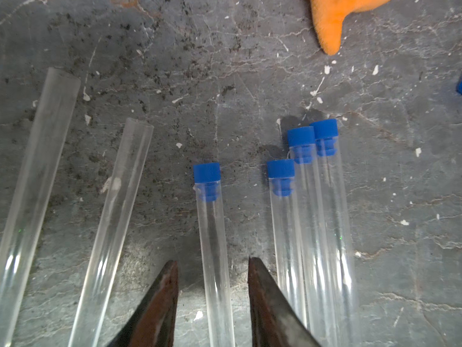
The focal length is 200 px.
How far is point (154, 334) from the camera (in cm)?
6.0
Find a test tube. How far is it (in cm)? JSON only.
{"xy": [206, 171], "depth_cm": 11.3}
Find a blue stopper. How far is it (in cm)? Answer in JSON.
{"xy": [300, 135], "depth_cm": 12.0}
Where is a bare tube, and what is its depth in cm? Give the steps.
Pixel: (136, 136)
Edges: (97, 232), (124, 238)
Apparent span = √((124 - 97)² + (238 - 232)²) = 28 px
Real span ≈ 1.6 cm
Distance from the camera = focal length × real span / apparent span = 200 × 1.6 / 28 = 11.4 cm
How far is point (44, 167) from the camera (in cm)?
11.6
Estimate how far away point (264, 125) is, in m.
0.131
